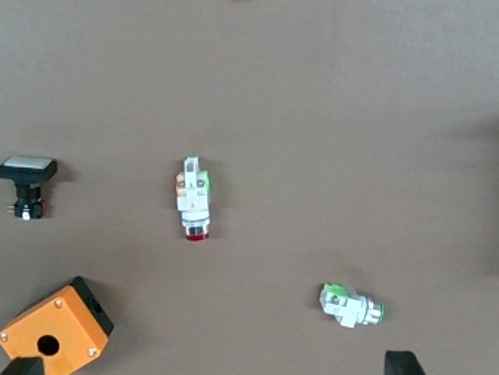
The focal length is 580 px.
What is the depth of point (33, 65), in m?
0.582
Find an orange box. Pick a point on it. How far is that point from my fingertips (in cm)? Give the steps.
Where the fingertips would meet: pixel (218, 367), depth ≈ 16.4 cm
Orange box: pixel (64, 329), depth ≈ 54.9 cm
Ahead = object depth - fingertip depth = 54.9 - 16.4 = 38.5 cm
Right of the fingertips ≈ -17.3 cm
Down from the fingertips ≈ 11.0 cm
Total distance = √(ahead² + right² + down²) = √(38.5² + (-17.3)² + 11.0²) = 43.6 cm
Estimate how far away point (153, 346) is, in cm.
62.3
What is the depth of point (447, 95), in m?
0.593
